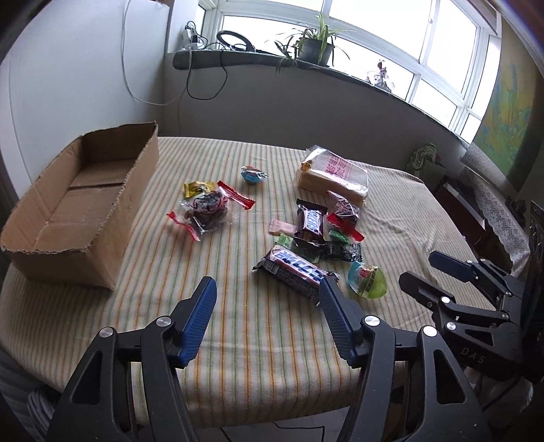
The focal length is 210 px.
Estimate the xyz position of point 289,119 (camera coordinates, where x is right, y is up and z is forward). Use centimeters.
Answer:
(7.8, 39.2, 69.5)

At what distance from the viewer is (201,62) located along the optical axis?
0.528 meters

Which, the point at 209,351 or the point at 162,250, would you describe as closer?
the point at 209,351

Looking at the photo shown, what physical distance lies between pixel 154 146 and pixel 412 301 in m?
0.394

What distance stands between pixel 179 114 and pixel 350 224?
28.43 inches

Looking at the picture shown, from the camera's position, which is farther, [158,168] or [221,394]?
[158,168]

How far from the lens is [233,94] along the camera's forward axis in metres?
0.621

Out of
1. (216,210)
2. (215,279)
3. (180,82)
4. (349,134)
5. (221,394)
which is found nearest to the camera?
(221,394)

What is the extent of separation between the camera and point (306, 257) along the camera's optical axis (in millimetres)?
212

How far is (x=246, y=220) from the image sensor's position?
244mm

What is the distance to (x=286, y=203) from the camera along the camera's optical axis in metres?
0.279

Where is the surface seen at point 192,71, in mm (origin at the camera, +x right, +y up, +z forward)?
(-261, 536, 549)

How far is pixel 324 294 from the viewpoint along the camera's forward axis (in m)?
0.102

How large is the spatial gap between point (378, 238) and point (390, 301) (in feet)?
0.319

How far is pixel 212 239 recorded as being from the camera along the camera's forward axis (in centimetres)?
21.1

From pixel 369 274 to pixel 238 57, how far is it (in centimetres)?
73.4

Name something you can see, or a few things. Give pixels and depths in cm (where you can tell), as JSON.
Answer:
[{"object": "small blue cup", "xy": [253, 175], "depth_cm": 28.0}, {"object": "striped tablecloth", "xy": [238, 326], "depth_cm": 15.3}, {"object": "open cardboard box", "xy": [78, 207]}, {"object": "potted plant", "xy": [316, 44]}, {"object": "lace cover", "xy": [493, 204]}]

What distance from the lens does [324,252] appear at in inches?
8.61
